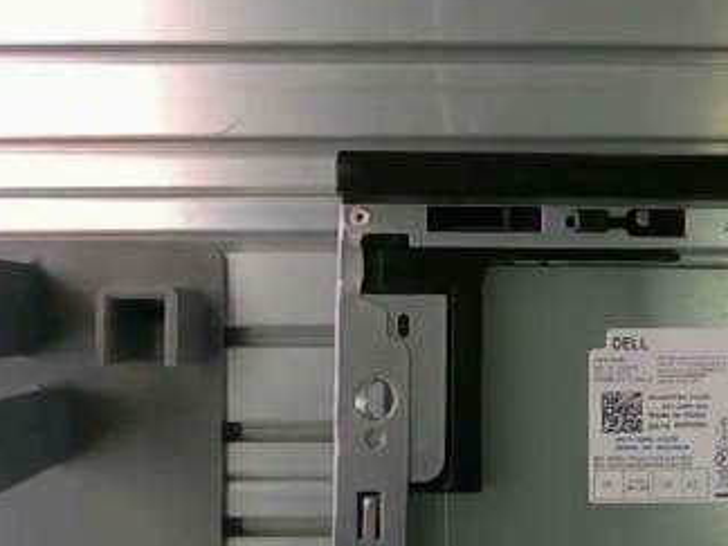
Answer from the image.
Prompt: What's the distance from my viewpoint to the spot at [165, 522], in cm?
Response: 36.6 cm

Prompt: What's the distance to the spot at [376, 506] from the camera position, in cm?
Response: 20.2 cm

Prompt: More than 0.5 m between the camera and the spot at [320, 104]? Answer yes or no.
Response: no

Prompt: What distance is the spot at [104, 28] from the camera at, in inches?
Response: 14.9 in

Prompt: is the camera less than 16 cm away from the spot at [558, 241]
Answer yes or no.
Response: no

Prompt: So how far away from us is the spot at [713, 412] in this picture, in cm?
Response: 21.4 cm

